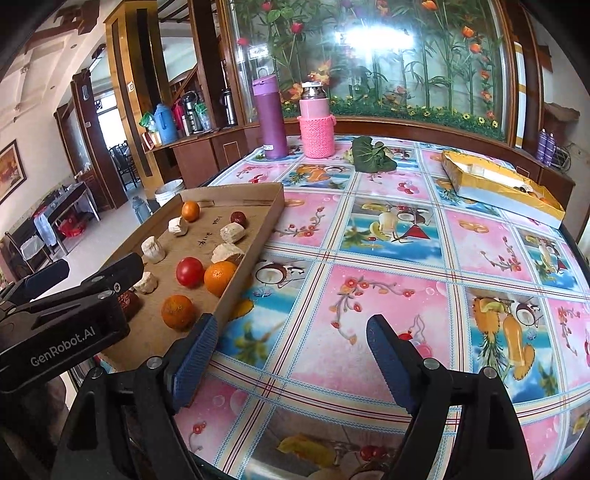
Tell me how far into the scene the surface at (436, 225) sits, measured from the camera. Measure in cm. -> around 26.1 cm
How far is the surface at (419, 88) from me, looking through this camera, in cm? -> around 90.1 cm
I want to know how far the surface at (171, 203) is from the camera. Measure in cm. -> around 35.5 cm
